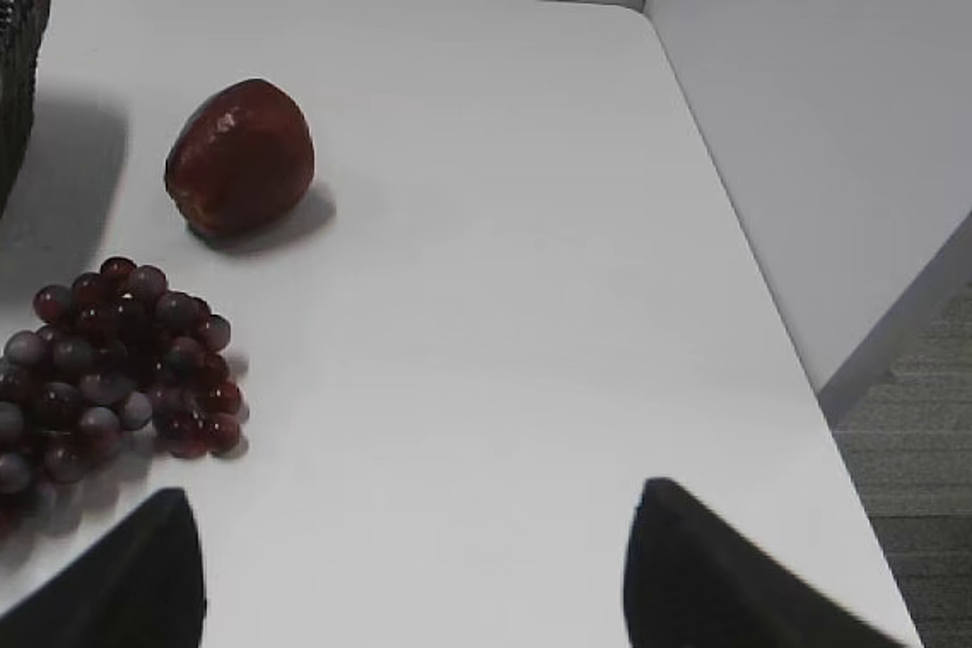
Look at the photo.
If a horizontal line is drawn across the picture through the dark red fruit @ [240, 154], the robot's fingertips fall below it.
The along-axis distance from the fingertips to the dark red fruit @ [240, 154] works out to 36.5cm.
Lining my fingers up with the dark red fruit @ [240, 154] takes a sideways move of 9.0cm left.
